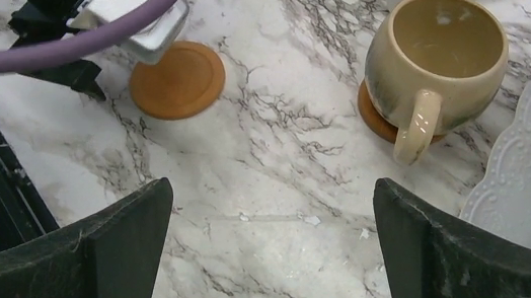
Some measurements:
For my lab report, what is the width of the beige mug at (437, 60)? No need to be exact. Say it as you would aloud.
eleven centimetres

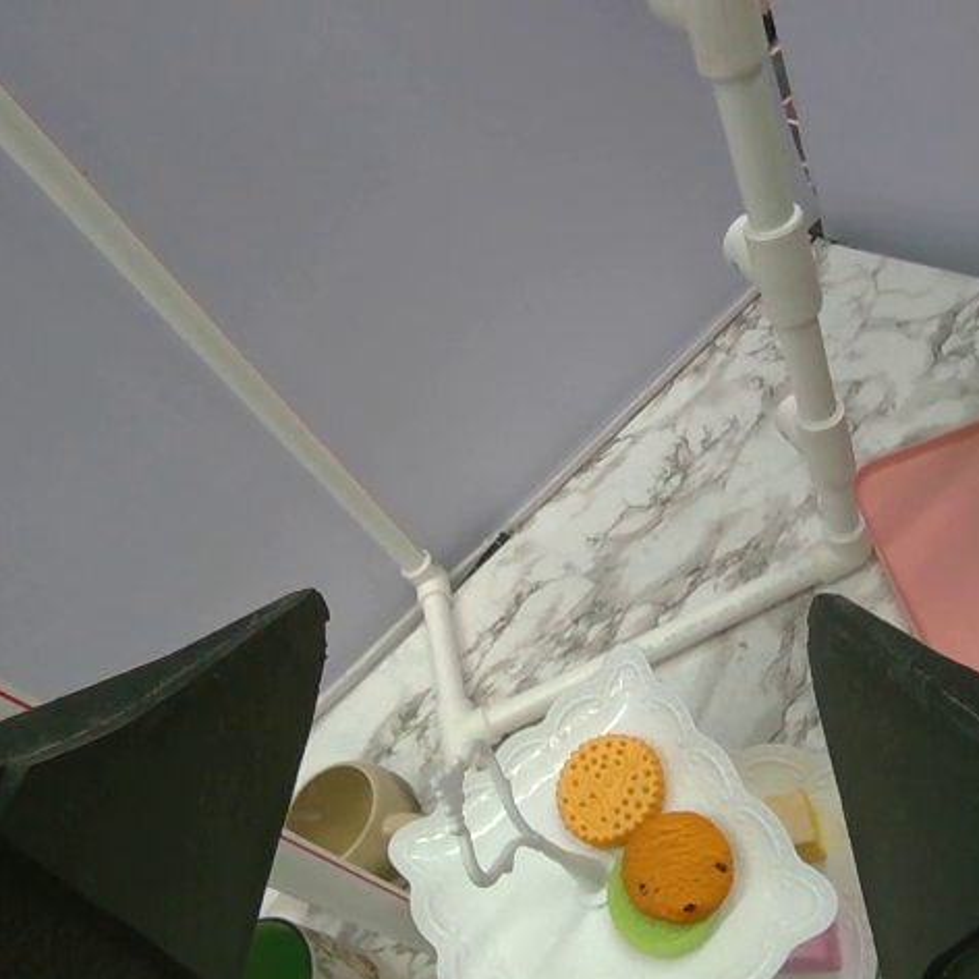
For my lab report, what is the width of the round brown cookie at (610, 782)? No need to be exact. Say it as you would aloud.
five centimetres

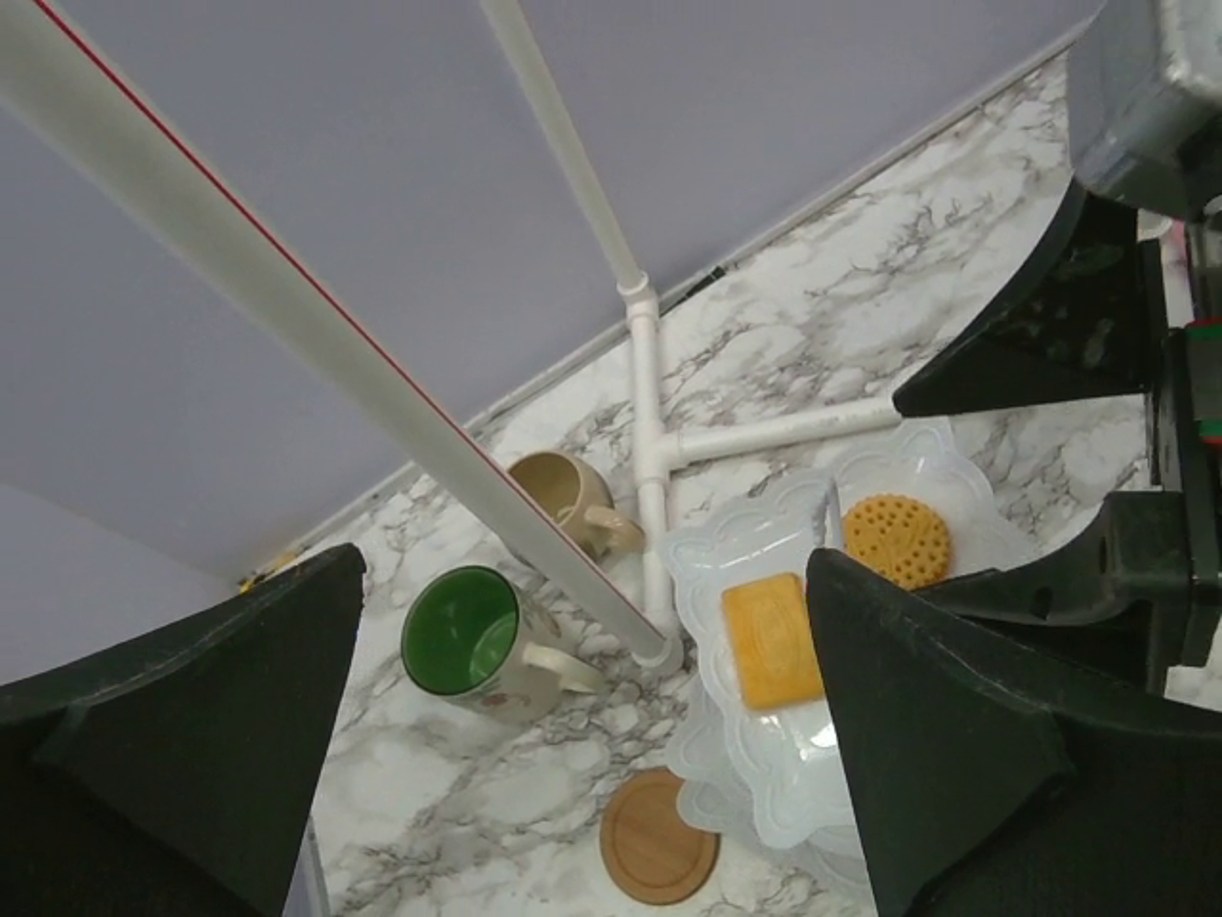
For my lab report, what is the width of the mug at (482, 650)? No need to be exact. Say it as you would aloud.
nine centimetres

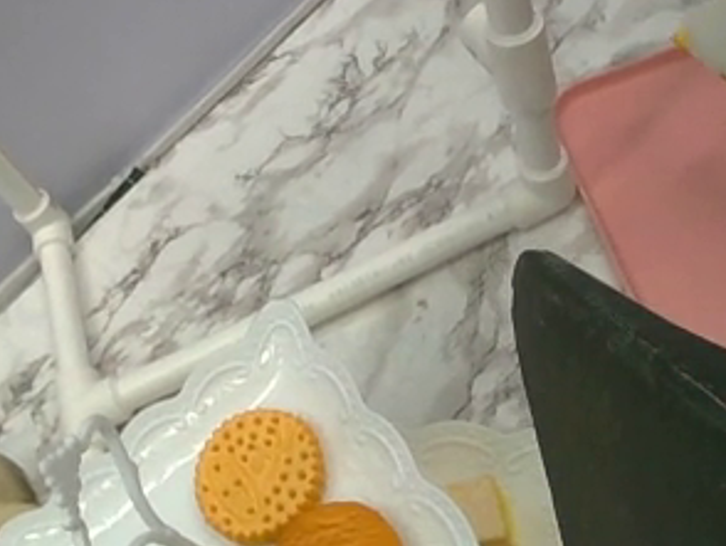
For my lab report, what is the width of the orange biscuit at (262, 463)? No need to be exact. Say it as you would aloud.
five centimetres

